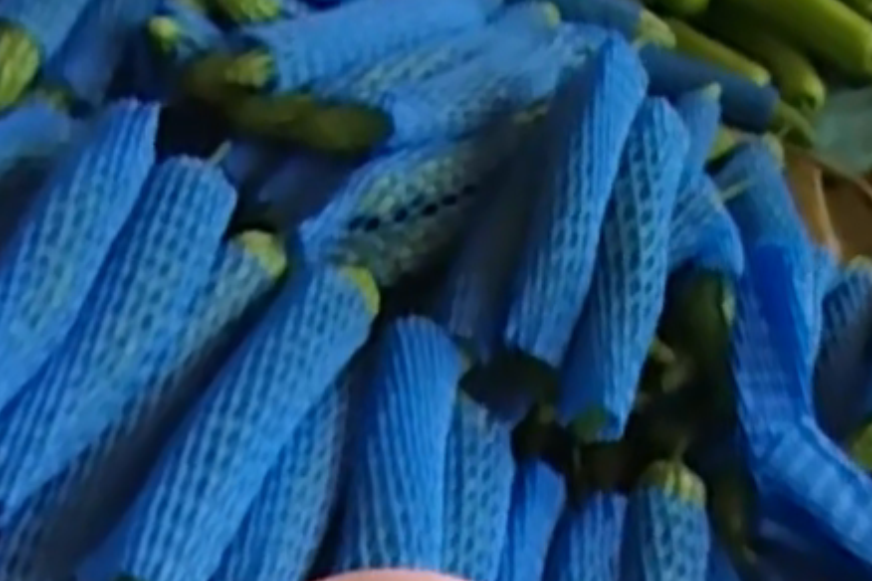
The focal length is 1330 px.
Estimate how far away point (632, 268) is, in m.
0.835
